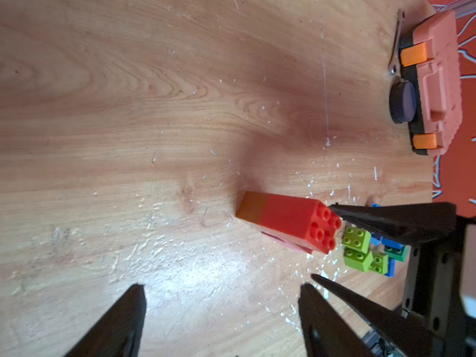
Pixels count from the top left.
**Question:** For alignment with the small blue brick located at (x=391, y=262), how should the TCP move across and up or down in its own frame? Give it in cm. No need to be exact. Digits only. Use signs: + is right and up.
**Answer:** [30, -22]

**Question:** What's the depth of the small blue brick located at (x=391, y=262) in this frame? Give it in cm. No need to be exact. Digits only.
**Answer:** 39

